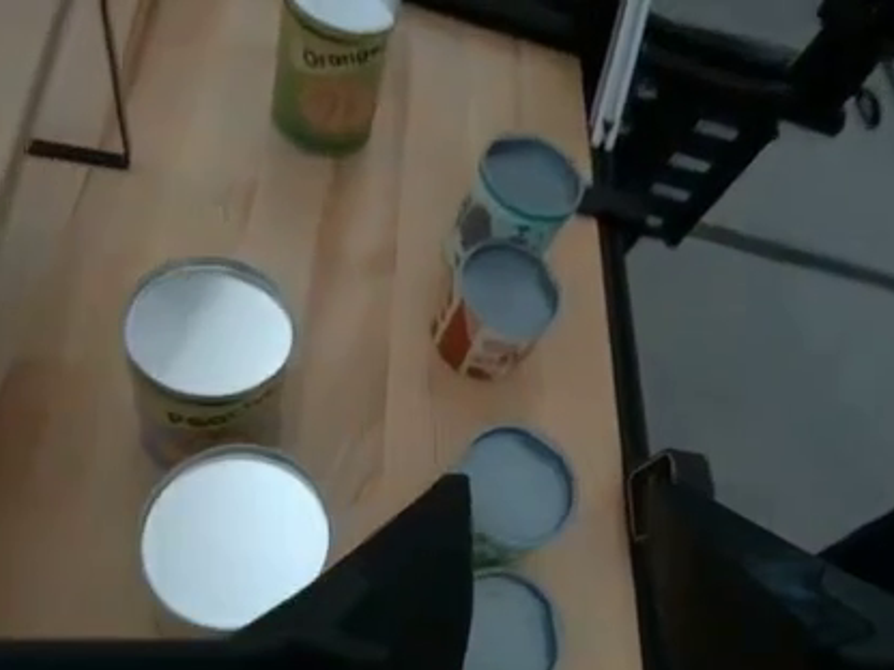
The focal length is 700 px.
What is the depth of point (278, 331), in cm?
29.3
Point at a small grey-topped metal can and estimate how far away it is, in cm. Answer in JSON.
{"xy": [516, 207], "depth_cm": 39.4}
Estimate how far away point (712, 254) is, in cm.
181.4
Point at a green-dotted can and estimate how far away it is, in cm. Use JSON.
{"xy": [325, 121], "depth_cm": 44.2}
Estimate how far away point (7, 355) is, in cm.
33.9
